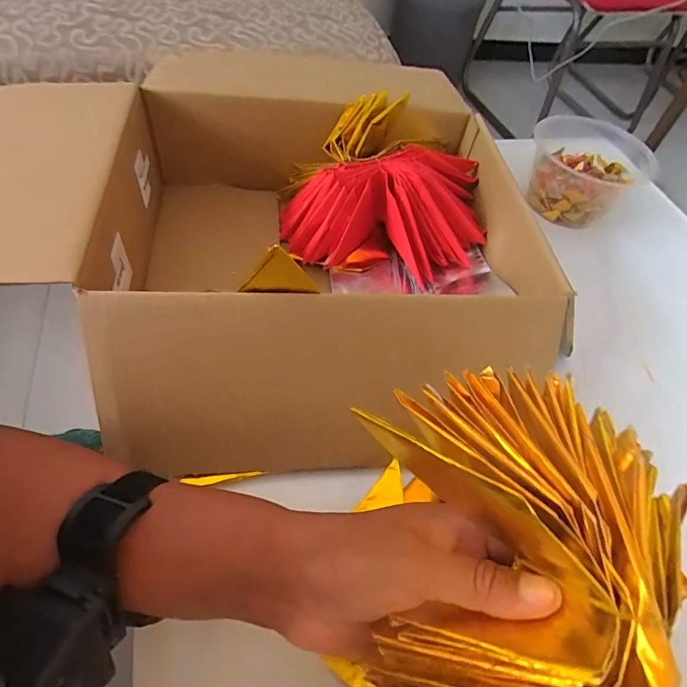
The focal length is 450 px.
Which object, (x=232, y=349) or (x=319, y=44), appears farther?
(x=319, y=44)

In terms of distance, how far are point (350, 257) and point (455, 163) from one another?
0.14m

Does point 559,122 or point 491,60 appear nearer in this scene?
point 559,122

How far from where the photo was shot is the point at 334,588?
192 millimetres

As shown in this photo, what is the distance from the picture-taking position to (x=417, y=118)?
467 mm

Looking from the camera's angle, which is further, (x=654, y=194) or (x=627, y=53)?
(x=627, y=53)

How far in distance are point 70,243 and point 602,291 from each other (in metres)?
0.63

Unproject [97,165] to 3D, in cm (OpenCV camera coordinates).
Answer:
(-25.4, -18.4, 46.9)

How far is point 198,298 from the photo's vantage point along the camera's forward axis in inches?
11.18

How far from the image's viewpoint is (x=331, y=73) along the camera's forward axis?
3.132ft

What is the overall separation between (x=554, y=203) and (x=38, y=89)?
21.12 inches

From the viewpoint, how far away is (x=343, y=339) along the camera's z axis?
12.63 inches

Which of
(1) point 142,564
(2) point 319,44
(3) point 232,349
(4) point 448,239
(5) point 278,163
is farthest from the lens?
(2) point 319,44

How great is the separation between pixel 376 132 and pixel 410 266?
0.463 feet

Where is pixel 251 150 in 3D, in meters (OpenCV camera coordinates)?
(-0.098, -0.207, 0.487)

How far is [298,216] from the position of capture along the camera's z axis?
1.483ft

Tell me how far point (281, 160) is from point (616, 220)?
39.7 cm

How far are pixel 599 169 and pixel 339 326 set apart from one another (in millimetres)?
439

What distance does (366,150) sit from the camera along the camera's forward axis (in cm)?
45.9

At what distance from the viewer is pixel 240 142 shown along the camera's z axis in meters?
0.48

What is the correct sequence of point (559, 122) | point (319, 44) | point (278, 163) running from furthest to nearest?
point (319, 44)
point (559, 122)
point (278, 163)

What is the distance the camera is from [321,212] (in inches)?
16.68

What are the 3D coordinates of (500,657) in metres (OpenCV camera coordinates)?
(0.056, 0.112, 0.163)
